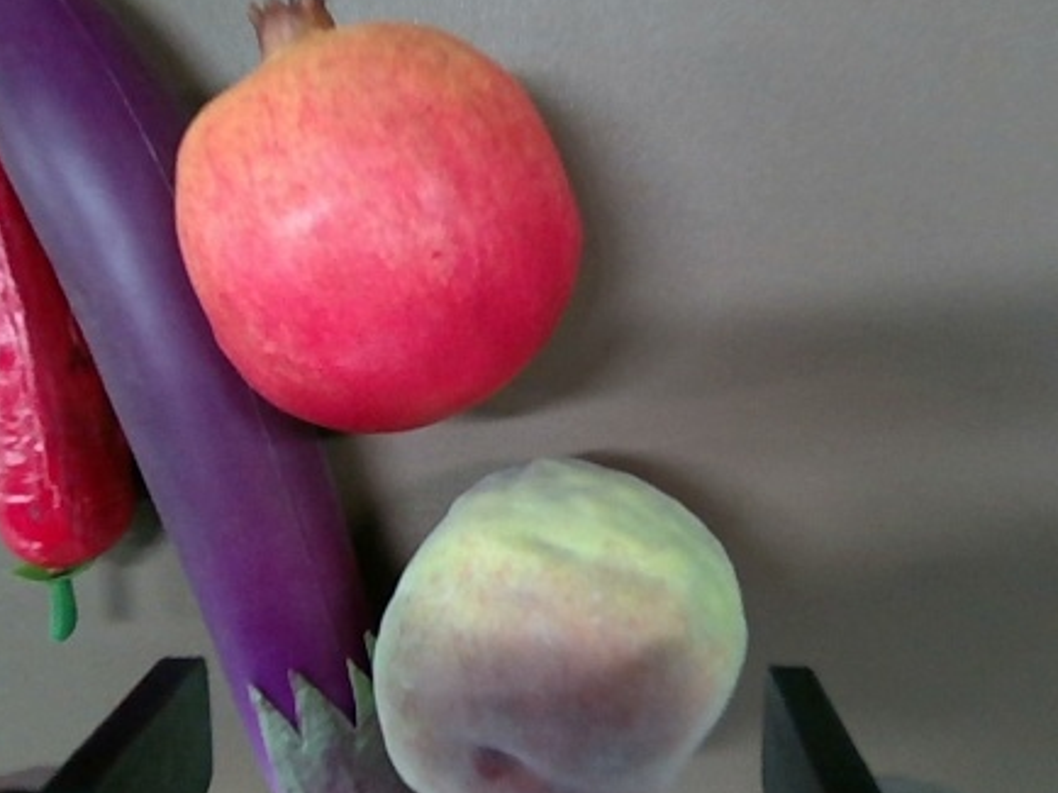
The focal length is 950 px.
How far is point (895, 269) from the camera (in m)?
0.210
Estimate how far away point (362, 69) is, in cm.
15.6
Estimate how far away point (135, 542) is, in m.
0.249
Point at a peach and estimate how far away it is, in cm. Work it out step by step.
Pixel: (557, 650)
Edge pixels: (418, 552), (691, 757)
Apparent size = √((691 - 418)² + (757 - 552)²) = 341 px
True size ≈ 6.3 cm
Depth = focal length × true size / apparent size = 950 × 6.3 / 341 = 17.6 cm
